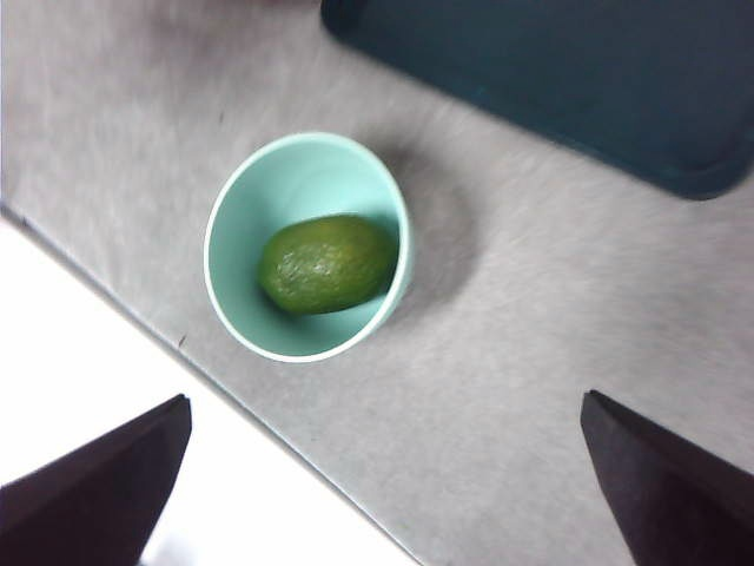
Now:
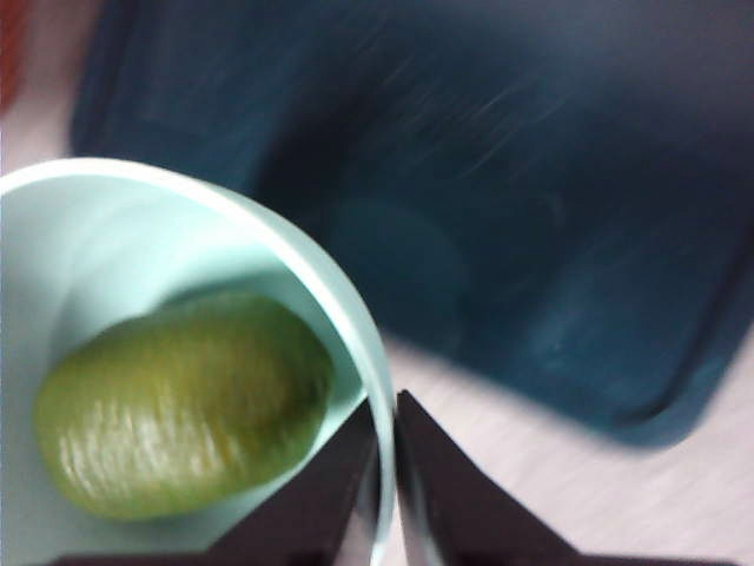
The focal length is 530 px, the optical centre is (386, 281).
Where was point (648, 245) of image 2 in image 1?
[720, 58]
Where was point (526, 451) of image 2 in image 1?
[612, 207]
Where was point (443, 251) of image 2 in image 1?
[573, 63]
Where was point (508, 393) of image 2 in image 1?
[605, 163]
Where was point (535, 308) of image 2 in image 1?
[634, 100]
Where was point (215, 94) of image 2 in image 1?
out of view
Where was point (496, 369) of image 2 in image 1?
[599, 143]
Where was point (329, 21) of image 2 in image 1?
out of view
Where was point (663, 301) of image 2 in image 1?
[729, 95]
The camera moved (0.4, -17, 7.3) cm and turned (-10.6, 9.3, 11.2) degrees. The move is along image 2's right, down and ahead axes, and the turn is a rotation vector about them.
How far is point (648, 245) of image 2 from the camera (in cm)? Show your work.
In image 1: (720, 58)
Lens distortion: small
Corrected for the turn = (720, 58) rotated by (10.6, -9.3, -11.2) degrees = (580, -100)
Shift in y = -100 − 245 = -345 px
Pixels from centre = -100 − 281 = -381 px
Depth = (focal length × move down − pixels from centre × move ahead) / shift = (530 × (-17) − (-381) × 7.3) / (-345) = (-9010 − (-2781.3)) / (-345) = -6228.7 / (-345) = 18.1 cm
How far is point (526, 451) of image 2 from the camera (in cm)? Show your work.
In image 1: (612, 207)
Lens distortion: small
Corrected for the turn = (612, 207) rotated by (10.6, -9.3, -11.2) degrees = (497, 75)
Shift in y = 75 − 451 = -376 px
Pixels from centre = 75 − 281 = -206 px
Depth = (focal length × move down − pixels from centre × move ahead) / shift = (530 × (-17) − (-206) × 7.3) / (-376) = (-9010 − (-1503.8)) / (-376) = -7506.2 / (-376) = 20.0 cm
